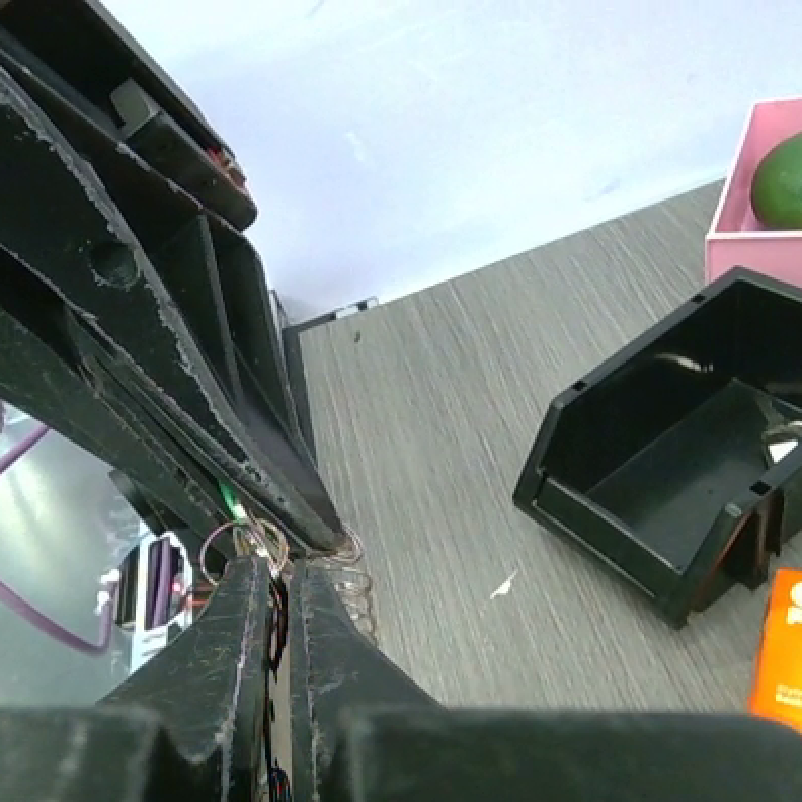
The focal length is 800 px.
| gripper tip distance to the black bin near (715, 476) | 39.0cm |
